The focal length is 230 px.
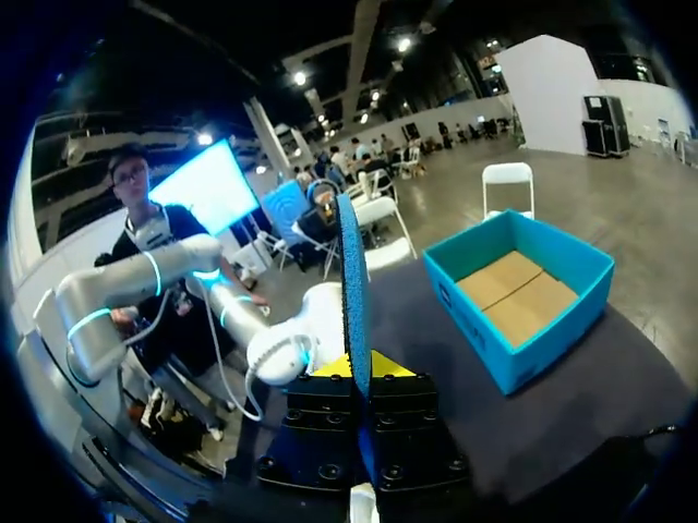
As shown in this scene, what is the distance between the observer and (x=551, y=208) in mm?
2027

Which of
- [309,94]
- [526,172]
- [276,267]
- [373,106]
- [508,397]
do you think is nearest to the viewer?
[508,397]

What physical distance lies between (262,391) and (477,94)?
7.947m

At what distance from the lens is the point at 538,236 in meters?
0.459

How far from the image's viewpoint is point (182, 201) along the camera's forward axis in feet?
4.103

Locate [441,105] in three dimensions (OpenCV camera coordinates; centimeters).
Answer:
(243.0, -515.2, 563.3)

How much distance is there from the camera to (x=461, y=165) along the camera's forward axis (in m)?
4.820

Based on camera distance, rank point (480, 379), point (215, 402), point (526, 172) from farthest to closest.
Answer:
point (215, 402) → point (526, 172) → point (480, 379)

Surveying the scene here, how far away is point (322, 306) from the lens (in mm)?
362

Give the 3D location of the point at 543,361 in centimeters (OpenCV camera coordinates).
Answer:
(30.3, 15.8, 27.6)

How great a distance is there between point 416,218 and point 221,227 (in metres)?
2.745

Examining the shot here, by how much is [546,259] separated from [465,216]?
101.51 inches

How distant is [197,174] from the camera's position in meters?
1.270

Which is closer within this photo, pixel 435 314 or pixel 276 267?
pixel 435 314

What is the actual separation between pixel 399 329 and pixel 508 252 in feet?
1.346

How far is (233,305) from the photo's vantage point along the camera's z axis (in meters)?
0.453

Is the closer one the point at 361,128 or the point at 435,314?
the point at 435,314

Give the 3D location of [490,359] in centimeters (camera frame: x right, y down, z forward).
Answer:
(22.1, 16.0, 33.8)

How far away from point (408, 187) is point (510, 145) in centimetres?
337.6

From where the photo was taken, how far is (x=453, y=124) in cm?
577.1

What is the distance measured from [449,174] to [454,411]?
5.322m

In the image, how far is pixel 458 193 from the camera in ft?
11.773

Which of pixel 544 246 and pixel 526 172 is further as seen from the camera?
pixel 526 172
